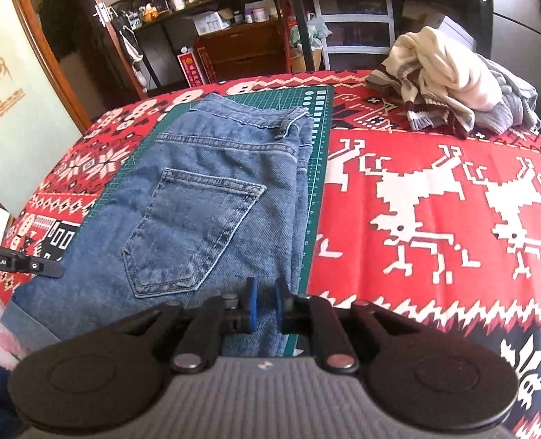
Point x=310, y=139 sits 10.5 inches from the camera.
Along the camera's viewing axis, point x=311, y=52 is 42.6 inches out.
In the depth comparison of point x=446, y=100 and point x=96, y=74, the closer one is point x=446, y=100.
In this image, the depth of point x=292, y=129 is roughly 9.4 inches.
As far as I can tell, point x=441, y=311 is 5.5 inches from the camera.
Relative to the camera, point x=170, y=12 sits at a depth of 45.3 inches.
